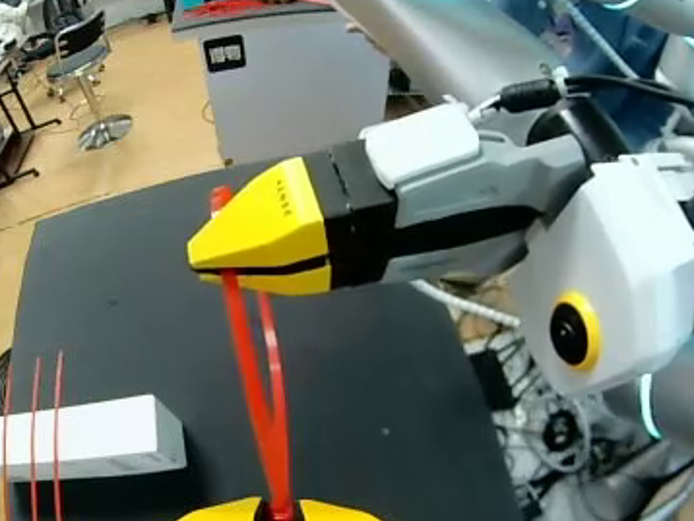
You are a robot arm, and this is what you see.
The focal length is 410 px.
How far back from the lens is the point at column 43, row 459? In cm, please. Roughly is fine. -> Around 31 cm.
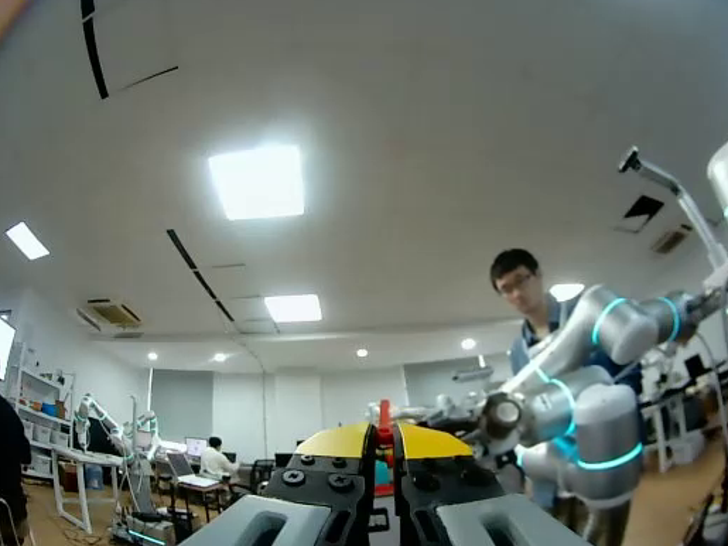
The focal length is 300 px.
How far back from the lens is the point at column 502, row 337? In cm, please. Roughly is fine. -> Around 462 cm.
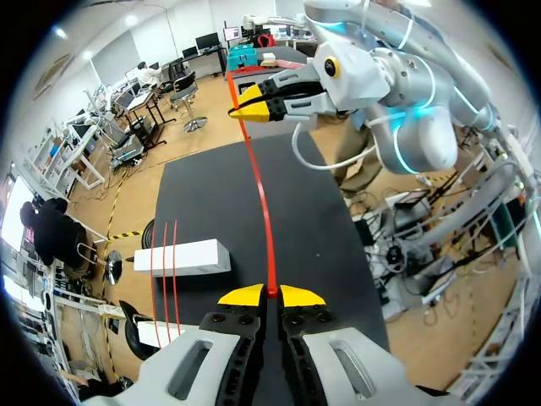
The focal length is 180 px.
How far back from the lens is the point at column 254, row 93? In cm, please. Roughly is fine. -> Around 19 cm.
